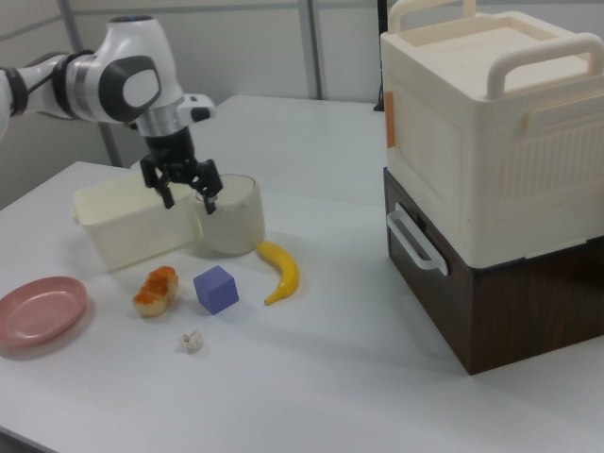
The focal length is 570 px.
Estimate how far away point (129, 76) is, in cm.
80.2
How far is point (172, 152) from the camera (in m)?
0.95
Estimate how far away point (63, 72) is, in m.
0.82
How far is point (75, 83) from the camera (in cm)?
80.6
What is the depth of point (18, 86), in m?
0.79
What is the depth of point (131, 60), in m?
0.82
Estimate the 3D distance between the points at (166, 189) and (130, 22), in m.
0.32
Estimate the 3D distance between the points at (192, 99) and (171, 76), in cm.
5.8
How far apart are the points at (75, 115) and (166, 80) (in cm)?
14.6
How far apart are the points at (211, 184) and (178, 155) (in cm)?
7.4
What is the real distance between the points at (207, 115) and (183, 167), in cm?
10.2
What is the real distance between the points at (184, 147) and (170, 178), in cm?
8.2
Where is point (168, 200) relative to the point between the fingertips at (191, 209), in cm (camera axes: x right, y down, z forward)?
-4.3, -1.6, 0.7
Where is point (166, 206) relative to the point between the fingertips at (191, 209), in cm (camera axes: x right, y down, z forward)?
-4.7, -0.5, 0.6
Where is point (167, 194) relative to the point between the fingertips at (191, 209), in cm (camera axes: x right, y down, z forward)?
-4.4, -2.6, 0.2
